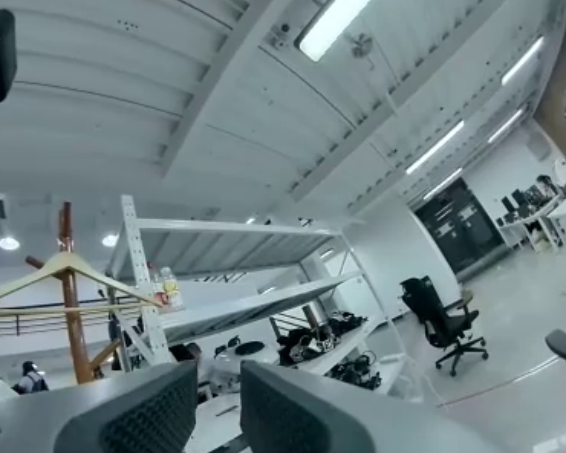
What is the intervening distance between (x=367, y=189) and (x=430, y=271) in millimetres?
2423

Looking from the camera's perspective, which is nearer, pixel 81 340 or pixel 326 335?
pixel 81 340

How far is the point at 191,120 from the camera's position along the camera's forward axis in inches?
58.72

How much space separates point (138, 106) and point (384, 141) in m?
3.252

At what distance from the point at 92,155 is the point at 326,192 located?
3.321 meters

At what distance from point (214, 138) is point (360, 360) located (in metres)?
2.311

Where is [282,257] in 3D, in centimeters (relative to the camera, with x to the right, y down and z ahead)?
(-0.2, 29.2, 216.6)

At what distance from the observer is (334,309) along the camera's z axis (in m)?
2.304

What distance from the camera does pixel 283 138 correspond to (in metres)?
2.396

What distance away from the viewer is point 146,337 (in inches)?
29.01

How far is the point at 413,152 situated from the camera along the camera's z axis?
4.166 meters

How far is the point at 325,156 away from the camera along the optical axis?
9.998 ft

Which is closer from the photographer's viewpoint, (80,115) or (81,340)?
(81,340)

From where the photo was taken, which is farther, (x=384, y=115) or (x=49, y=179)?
(x=384, y=115)

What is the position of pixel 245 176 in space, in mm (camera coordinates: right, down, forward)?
(-411, -571, 2599)

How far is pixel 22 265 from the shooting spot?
352.5 centimetres

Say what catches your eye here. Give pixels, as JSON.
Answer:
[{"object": "hanger", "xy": [66, 265]}]

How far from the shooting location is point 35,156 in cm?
99.8
